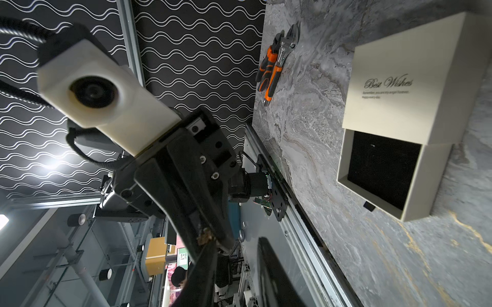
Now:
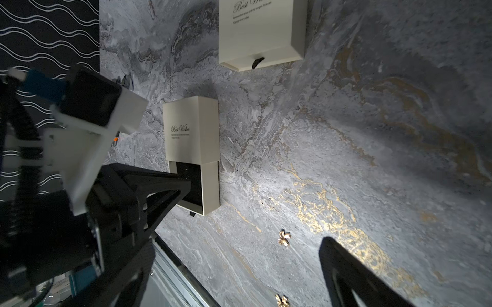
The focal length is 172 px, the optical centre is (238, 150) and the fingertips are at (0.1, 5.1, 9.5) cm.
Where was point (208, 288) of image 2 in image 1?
[363, 298]
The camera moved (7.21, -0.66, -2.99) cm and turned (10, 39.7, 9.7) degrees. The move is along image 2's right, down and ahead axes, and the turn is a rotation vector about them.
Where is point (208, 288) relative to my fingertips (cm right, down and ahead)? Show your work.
In image 1: (363, 298)
Lens distortion: small
Without the rotation = (363, 298) rotated by (-10, -39.7, -9.7) degrees = (255, 298)
Parallax in x = 255 − 208 = 47 px
Pixels from centre = 255 − 238 = 17 px
Depth = (focal length × move right − pixels from centre × move ahead) / parallax = (172 × 7.21 − 17 × (-2.99)) / 47 = (1240.12 − (-50.83)) / 47 = 1290.95 / 47 = 27.5 cm
Right of the camera ≈ -4.7 cm
Down from the camera ≈ 20.7 cm
Offset = (right, down, depth) − fingertips = (-4.7, 20.7, 27.5) − (0.1, 5.1, 9.5) = (-4.8, 15.6, 18.0) cm
Is that point where the fingertips would close? no
